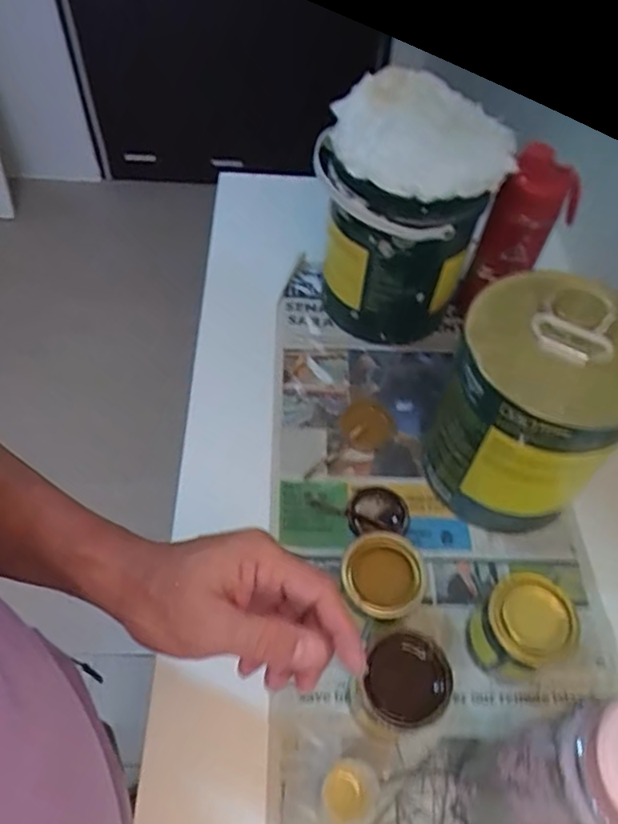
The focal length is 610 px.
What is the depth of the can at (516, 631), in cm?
52.9
